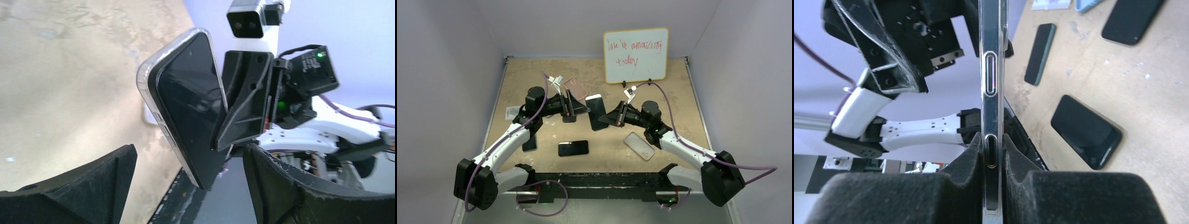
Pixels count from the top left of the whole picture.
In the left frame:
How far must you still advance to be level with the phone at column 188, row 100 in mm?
about 32 mm
